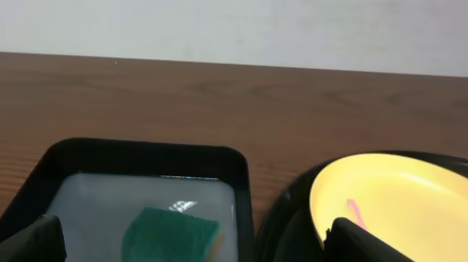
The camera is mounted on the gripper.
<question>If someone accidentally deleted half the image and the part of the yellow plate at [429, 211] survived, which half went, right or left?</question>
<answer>Left.</answer>
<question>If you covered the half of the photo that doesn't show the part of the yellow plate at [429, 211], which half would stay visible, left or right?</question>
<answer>Right.</answer>
